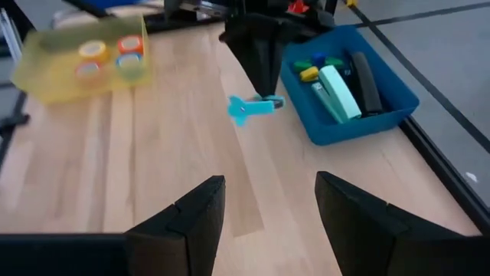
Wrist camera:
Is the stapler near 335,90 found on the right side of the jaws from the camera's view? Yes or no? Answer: yes
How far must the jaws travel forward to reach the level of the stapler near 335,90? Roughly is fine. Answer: ~36 centimetres
